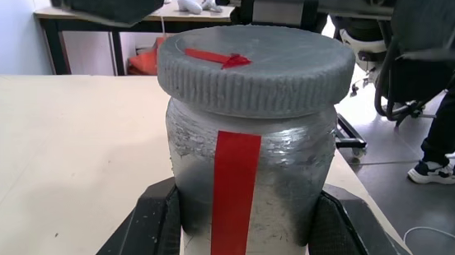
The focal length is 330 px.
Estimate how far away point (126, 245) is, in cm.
6.6
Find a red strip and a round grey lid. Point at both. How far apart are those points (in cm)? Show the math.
Red strip: at (237, 150), depth ≈ 6.9 cm
Round grey lid: at (297, 74), depth ≈ 6.2 cm
Gap in the image plane ≈ 1.8 cm
Depth gap = 6.9 − 6.2 = 0.7 cm
Straight-line distance = √(gap in the image plane² + depth gap²) = √(1.8² + 0.7²) = 1.9 cm
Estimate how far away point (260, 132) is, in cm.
6.8
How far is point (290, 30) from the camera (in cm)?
9.4
